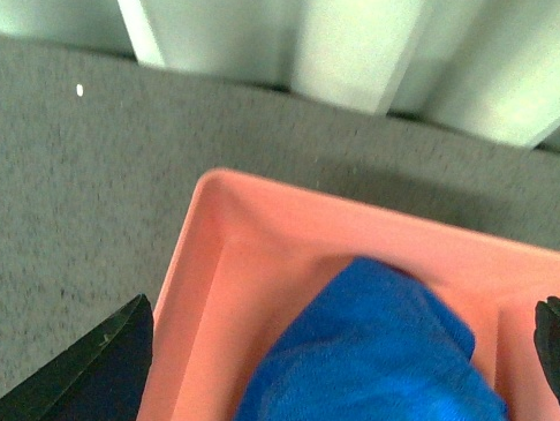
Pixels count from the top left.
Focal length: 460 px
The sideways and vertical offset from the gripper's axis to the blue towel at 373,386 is 33 mm right and 143 mm down.
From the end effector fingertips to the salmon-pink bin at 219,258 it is 258 mm.
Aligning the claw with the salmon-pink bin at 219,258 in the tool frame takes 69 mm left and 140 mm down.
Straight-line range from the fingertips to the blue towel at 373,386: 174 mm.
